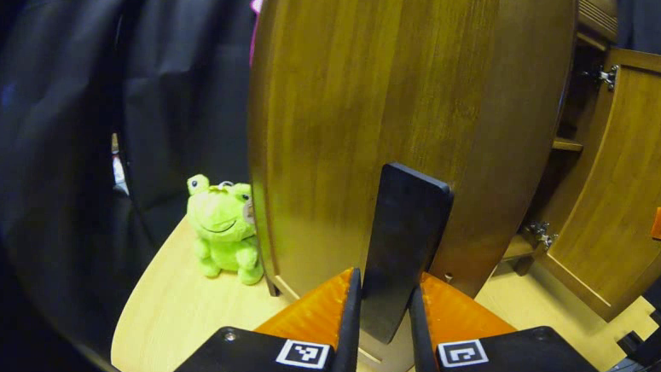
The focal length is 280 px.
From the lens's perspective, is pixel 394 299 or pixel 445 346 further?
pixel 394 299

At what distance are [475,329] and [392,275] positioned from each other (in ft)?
0.186

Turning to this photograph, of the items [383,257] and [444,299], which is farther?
[383,257]

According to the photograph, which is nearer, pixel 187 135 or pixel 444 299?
pixel 444 299

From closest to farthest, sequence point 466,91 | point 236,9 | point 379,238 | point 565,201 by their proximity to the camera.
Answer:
point 466,91 → point 379,238 → point 565,201 → point 236,9

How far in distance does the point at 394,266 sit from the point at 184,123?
0.624 m

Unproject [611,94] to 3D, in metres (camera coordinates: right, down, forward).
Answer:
(0.415, -0.141, 0.219)

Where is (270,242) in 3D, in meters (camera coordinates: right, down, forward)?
(-0.083, 0.088, 0.359)

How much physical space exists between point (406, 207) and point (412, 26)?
9.6 centimetres

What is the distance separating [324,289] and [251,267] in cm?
39.7

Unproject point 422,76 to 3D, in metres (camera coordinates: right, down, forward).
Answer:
(0.040, -0.055, 0.107)

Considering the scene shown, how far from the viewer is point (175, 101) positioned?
523 millimetres

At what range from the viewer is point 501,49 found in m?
0.076

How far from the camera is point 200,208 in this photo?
0.428m

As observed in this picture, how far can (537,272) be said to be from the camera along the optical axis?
0.483 meters

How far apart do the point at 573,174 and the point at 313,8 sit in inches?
19.26

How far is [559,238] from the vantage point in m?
0.373

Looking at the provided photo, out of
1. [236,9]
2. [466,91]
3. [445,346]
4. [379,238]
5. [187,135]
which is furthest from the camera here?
[187,135]

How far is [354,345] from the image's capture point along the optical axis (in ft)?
0.274

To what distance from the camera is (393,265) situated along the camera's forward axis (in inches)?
4.99

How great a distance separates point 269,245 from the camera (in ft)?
1.195

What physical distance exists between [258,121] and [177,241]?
0.462 meters

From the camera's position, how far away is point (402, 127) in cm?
12.5
